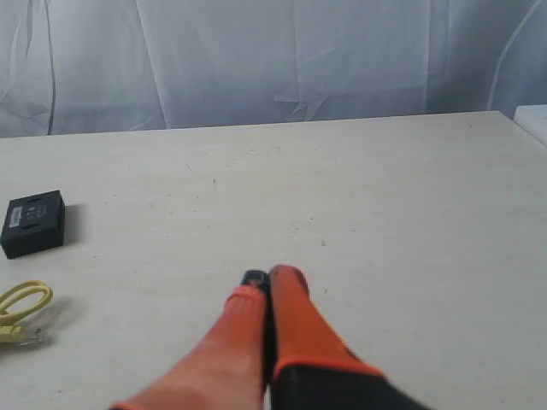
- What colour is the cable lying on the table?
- The cable is yellow.
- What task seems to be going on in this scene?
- Possibly handling items on a table
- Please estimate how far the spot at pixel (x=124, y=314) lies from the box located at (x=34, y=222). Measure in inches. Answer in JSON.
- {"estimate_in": 6.4}
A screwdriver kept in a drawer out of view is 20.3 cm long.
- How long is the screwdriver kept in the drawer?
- 20.3 cm
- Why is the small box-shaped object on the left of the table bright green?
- The small box-shaped object on the left is black, not bright green.
